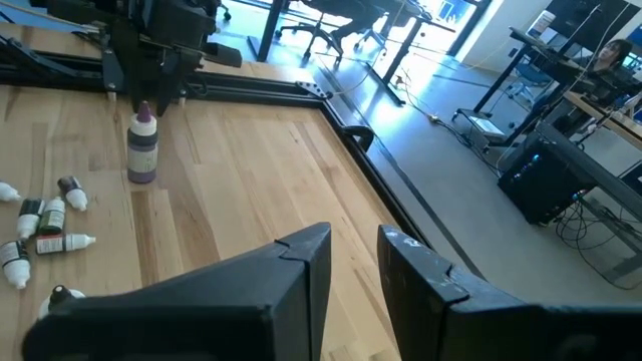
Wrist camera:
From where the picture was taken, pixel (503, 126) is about 11.2 ft away.
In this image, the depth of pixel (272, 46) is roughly 9.6 ft.
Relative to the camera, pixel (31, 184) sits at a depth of 1.2 ft.
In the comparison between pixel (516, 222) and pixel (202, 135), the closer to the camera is pixel (202, 135).
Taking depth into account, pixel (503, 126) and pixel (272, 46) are 8.1 ft apart.
